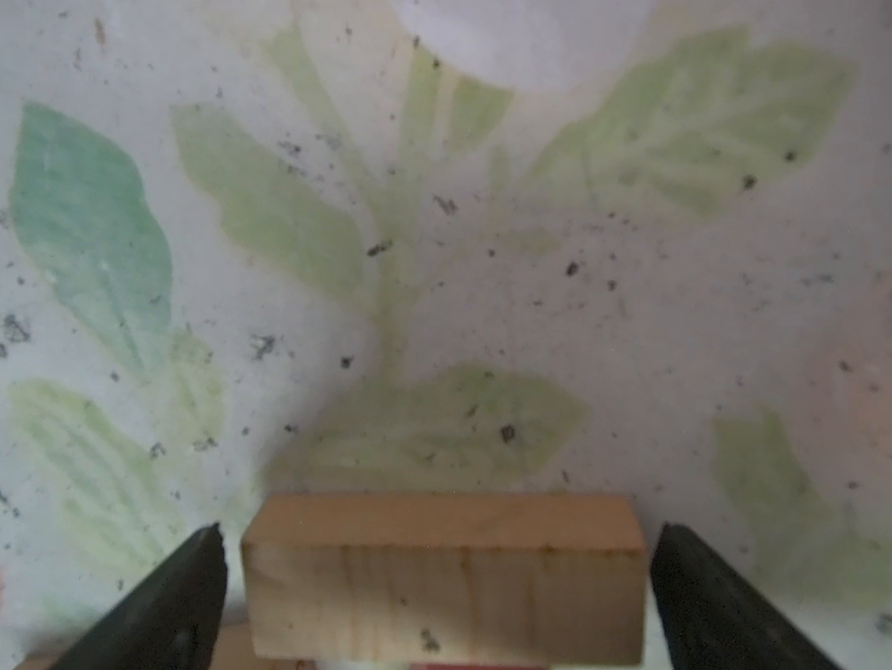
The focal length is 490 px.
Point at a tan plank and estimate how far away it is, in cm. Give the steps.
Position in the image: (378, 578)
Endpoints: (245, 577), (645, 581)
Apparent size = √((645 - 245)² + (581 - 577)²) = 400 px
Physical size ≈ 7.3 cm
Distance from the camera = focal length · physical size / apparent size = 490 · 7.3 / 400 = 8.9 cm
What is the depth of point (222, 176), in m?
0.094
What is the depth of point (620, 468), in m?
0.098
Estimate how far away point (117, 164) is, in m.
0.095
